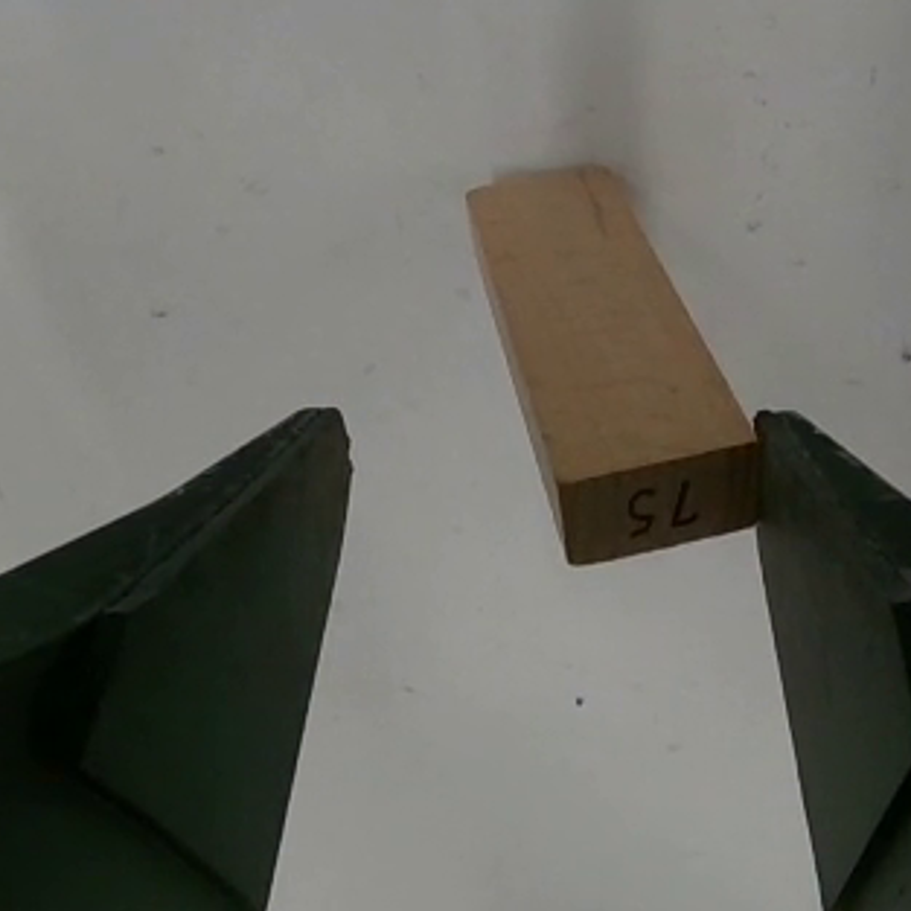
Tell me the distance from the camera to the lettered block at pixel column 644, row 440. (Unit: millimeters)
136 mm.

width check, the lettered block at pixel column 644, row 440 vs 10 mm: is it wider
yes

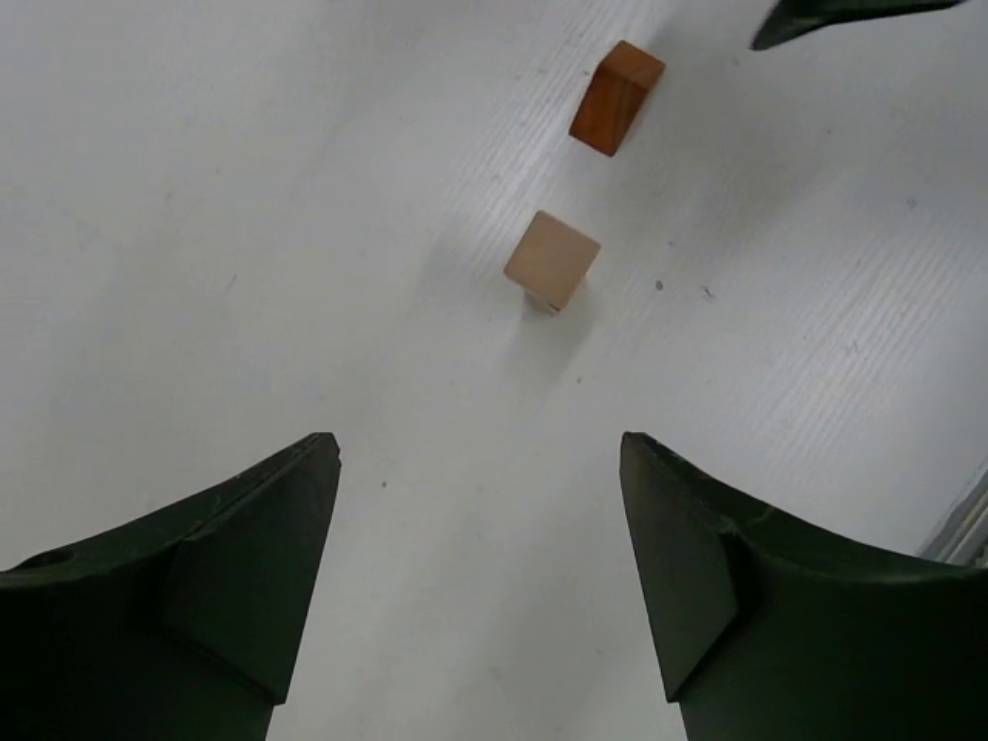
Tell me the distance from the camera to the reddish-brown wooden block at pixel column 622, row 81. (Unit: millimeters)
312 mm.

width check, the reddish-brown wooden block at pixel column 622, row 81 vs 40 mm: is it wider
no

